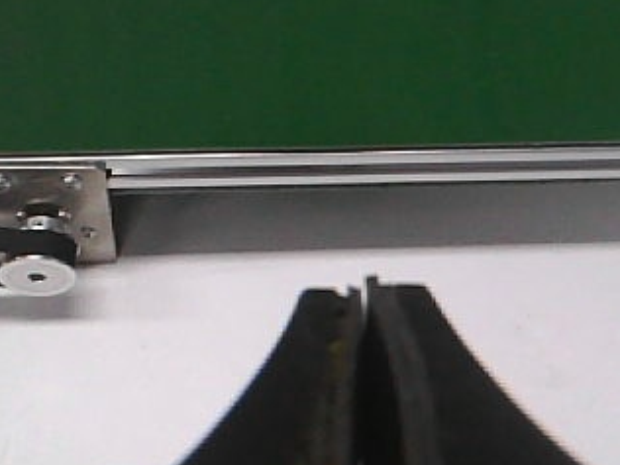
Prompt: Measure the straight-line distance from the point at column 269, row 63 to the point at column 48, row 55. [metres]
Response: about 0.08 m

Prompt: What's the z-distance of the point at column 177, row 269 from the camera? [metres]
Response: about 0.40 m

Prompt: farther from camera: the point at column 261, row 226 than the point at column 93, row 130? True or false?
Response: true

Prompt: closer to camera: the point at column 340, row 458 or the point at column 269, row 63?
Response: the point at column 340, row 458

